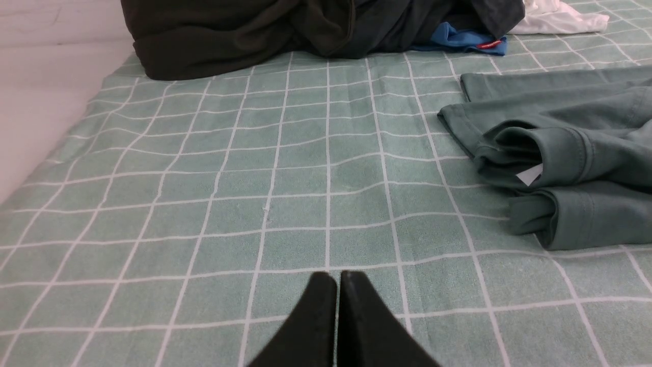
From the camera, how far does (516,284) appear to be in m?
0.275

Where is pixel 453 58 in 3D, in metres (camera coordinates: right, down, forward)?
(0.148, -0.155, 0.545)

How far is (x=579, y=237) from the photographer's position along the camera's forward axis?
0.284 meters

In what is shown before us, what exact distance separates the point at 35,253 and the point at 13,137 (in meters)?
0.246

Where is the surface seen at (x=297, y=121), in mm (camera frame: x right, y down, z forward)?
(-31, -68, 459)

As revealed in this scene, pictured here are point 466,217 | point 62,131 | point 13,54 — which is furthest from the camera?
point 13,54

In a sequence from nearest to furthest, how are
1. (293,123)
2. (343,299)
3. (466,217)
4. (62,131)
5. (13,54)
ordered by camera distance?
(343,299) → (466,217) → (293,123) → (62,131) → (13,54)

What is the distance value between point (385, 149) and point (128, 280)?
229 mm

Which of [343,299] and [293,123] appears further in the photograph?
[293,123]

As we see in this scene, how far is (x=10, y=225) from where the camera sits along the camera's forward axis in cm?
36.7

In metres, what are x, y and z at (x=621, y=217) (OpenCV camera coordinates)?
(0.177, 0.017, 0.278)

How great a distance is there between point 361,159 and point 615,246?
7.61 inches

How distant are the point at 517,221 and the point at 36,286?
1.060 feet

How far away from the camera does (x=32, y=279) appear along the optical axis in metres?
0.317

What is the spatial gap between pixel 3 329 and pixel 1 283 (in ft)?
0.147

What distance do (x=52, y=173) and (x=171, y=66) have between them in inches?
8.02

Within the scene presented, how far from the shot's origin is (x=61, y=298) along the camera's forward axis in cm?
30.0

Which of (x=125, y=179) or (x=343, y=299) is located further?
(x=125, y=179)

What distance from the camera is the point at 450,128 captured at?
0.419 meters

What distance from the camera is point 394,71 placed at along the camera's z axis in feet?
1.732

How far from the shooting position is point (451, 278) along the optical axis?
28.4 cm

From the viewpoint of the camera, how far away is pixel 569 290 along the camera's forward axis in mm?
269

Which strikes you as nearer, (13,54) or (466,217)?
(466,217)
